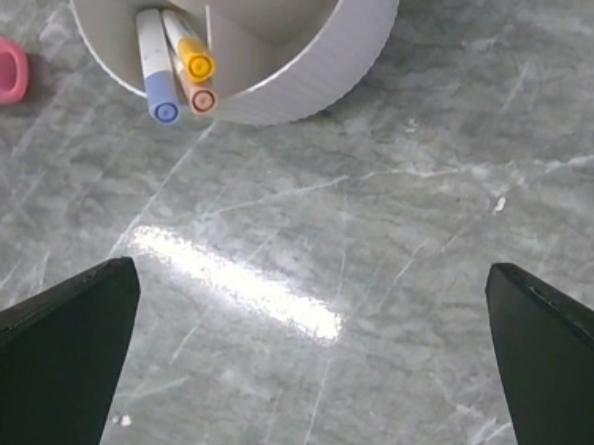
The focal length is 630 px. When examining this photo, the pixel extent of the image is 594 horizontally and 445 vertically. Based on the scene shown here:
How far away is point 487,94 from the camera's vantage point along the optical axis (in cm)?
31.4

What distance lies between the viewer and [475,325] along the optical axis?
1.039 ft

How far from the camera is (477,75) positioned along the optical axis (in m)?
0.32

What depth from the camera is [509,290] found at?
0.428 feet

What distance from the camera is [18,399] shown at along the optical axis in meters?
0.10

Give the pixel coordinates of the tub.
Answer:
(342, 27)

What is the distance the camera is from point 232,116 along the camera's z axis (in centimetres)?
29.5

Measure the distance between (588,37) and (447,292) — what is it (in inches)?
5.74

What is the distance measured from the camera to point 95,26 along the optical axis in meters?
0.30

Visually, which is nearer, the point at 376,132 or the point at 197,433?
the point at 376,132

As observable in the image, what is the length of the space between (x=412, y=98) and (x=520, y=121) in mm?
57

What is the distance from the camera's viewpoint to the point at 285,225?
357 mm

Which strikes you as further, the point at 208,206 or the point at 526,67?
the point at 208,206

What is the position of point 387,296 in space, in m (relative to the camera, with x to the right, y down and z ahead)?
(0.049, 0.040, 0.334)

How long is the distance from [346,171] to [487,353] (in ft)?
0.40

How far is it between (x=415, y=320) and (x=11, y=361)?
0.26 metres

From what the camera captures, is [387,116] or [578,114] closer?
[578,114]

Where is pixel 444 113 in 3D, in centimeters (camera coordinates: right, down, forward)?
(7.8, -5.8, 32.3)
